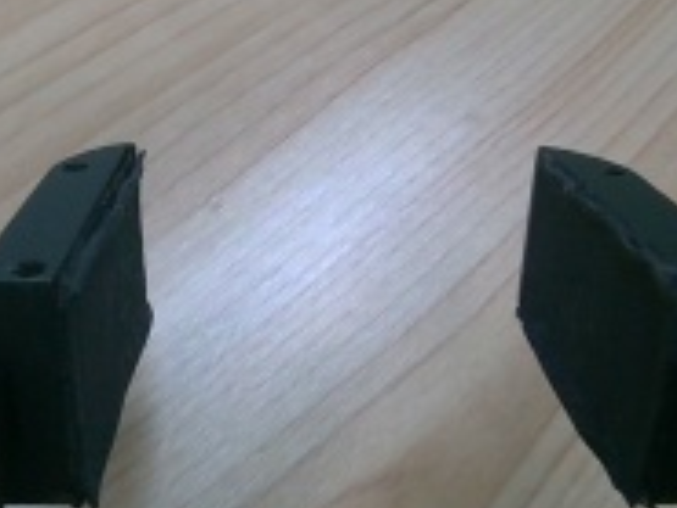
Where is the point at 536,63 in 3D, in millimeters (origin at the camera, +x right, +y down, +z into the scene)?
(42, -41, 171)

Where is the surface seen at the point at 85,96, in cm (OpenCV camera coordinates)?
(-4.7, -3.0, 14.5)

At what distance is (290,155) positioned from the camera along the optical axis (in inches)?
5.78

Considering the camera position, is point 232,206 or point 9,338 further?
point 232,206

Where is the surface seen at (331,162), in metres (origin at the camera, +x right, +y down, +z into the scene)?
(-0.002, -0.017, 0.148)

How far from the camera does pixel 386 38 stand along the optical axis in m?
0.166

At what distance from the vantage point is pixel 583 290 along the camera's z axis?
0.080 metres

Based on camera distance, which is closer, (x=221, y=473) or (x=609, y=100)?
(x=221, y=473)

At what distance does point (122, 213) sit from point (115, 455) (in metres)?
0.044

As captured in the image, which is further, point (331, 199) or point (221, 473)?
point (331, 199)

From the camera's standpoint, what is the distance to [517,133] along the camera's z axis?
160 mm

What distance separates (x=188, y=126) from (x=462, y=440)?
73mm

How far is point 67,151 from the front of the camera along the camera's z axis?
0.138 m

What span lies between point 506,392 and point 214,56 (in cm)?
8.4

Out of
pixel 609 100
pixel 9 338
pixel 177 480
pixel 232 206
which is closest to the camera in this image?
pixel 9 338

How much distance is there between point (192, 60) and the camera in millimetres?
154

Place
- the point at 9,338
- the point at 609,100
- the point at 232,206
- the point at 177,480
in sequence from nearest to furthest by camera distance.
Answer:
the point at 9,338
the point at 177,480
the point at 232,206
the point at 609,100

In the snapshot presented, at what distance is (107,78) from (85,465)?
0.300 ft

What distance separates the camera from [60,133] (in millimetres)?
140

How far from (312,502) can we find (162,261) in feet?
0.149

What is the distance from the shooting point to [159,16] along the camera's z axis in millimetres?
158

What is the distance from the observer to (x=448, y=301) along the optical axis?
0.138 m
